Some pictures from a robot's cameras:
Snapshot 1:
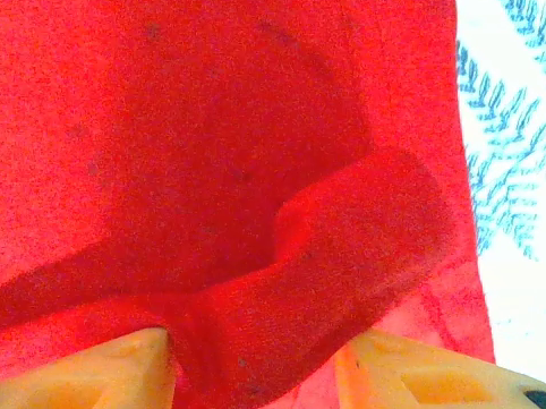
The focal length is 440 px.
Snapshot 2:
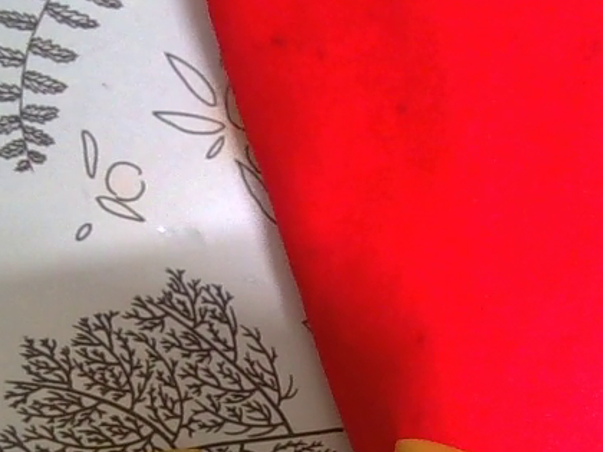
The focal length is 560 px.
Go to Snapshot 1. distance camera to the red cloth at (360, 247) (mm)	95
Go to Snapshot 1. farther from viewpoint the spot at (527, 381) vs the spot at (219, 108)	spot at (219, 108)
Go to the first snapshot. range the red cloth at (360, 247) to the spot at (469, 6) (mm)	59
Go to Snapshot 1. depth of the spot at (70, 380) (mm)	70
